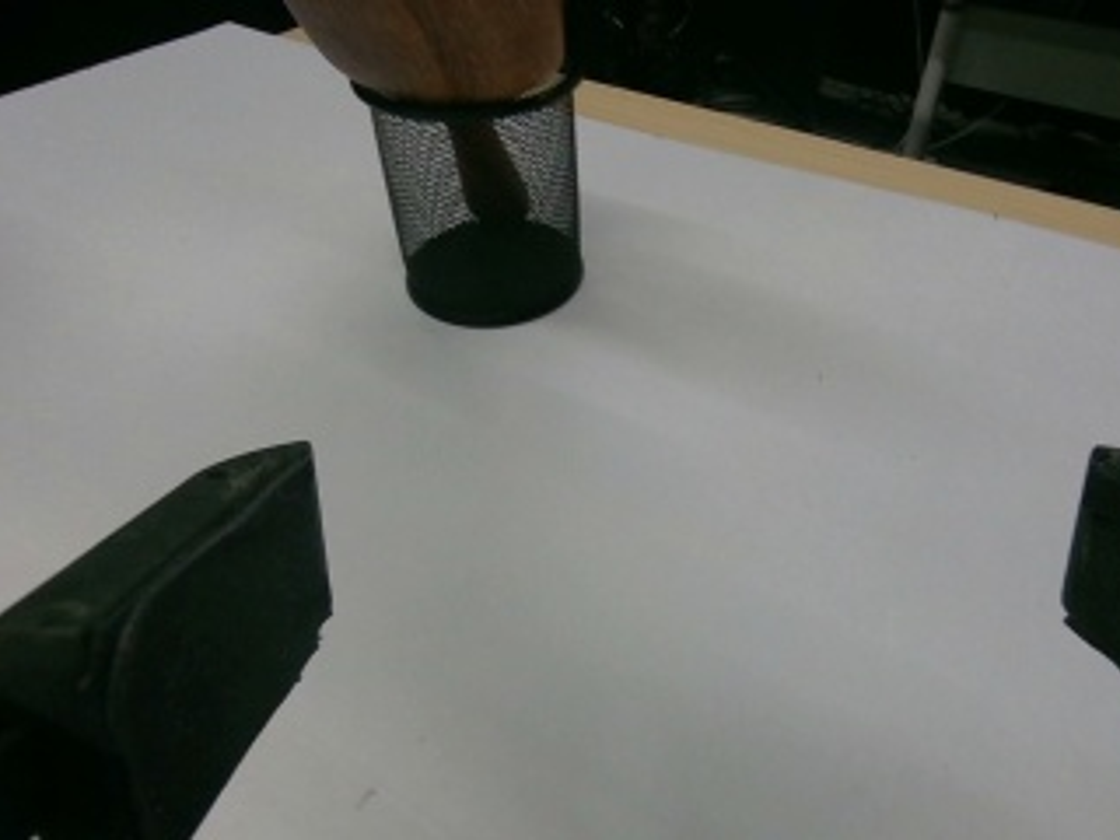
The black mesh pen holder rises 9 cm from the table.
